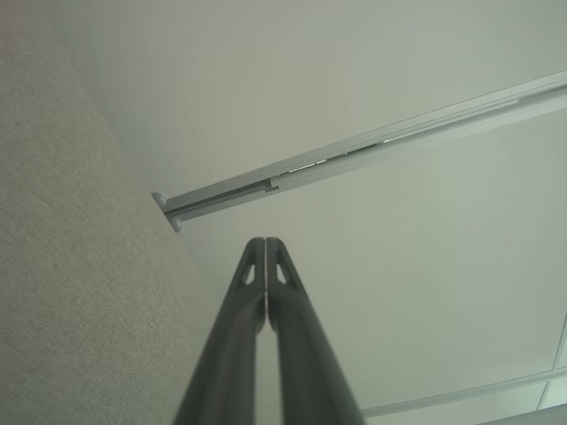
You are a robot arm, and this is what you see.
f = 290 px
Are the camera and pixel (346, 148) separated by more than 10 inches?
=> Yes.
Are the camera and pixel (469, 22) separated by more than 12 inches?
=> Yes.
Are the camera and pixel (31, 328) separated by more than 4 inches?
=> Yes.
